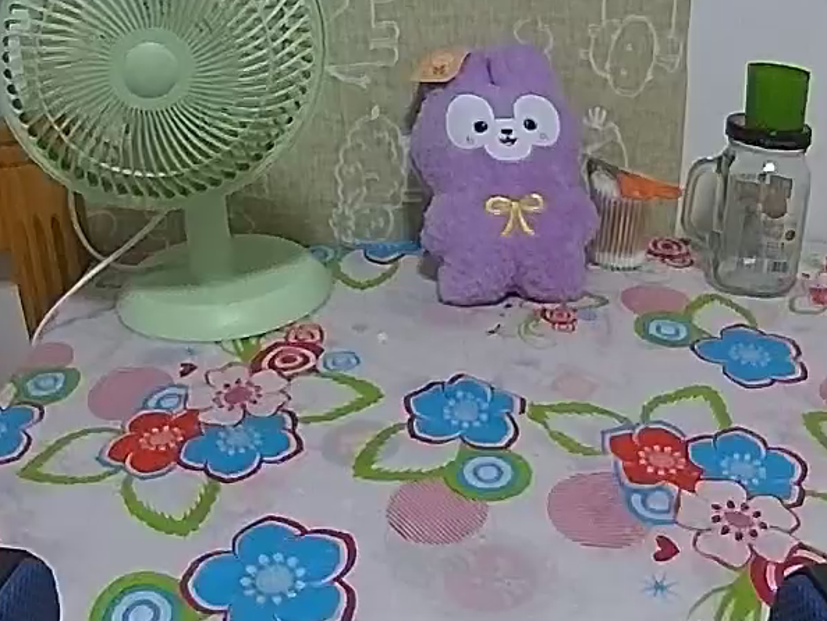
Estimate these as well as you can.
Pick the item nearer the photo's left edge: the green lid or the green desk fan?
The green desk fan
If this photo were flipped top-to-bottom, which side of the purple plush toy would the green desk fan be on: right or left?
Left
Would cropping away the right half of the photo leave the green lid in it?
No
